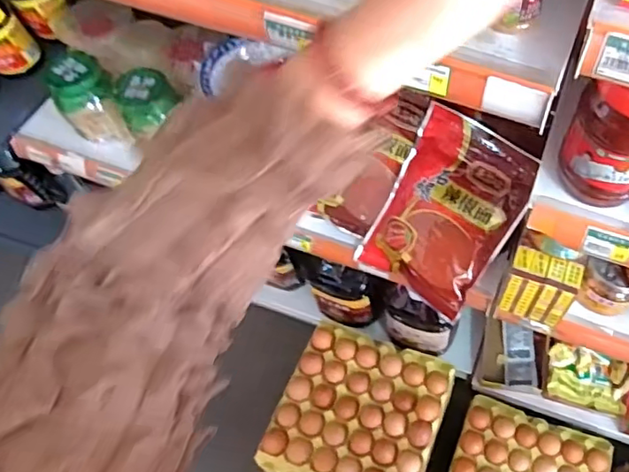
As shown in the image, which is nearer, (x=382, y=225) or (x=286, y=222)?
(x=286, y=222)

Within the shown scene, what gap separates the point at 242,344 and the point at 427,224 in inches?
31.67

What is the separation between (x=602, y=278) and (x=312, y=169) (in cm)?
63.8

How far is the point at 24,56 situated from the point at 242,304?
103.0cm

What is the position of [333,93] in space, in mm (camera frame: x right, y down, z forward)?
(10, -64, 251)

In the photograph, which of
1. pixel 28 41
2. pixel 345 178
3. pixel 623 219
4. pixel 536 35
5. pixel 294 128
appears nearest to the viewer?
pixel 294 128

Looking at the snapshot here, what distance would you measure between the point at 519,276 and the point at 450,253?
5.17 inches

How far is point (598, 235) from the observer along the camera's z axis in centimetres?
53.4

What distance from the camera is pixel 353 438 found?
3.560 feet

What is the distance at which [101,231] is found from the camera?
294mm

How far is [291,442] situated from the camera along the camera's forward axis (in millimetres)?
1108

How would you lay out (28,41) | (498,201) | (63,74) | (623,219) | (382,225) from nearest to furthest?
1. (623,219)
2. (498,201)
3. (382,225)
4. (63,74)
5. (28,41)

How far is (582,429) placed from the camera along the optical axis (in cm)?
112.5

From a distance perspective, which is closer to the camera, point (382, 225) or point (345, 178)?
point (345, 178)

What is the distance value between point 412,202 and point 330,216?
16.0 centimetres

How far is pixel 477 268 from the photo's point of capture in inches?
32.35

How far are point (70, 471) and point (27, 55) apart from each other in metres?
1.12

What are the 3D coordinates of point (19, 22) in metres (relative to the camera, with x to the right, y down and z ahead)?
(-0.511, -0.391, 1.157)

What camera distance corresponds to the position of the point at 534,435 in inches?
42.45

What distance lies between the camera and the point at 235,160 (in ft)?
0.91

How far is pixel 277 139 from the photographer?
0.848 feet

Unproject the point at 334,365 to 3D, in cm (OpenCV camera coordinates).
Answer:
(5.1, 25.7, 115.1)

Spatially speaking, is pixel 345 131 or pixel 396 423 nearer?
pixel 345 131
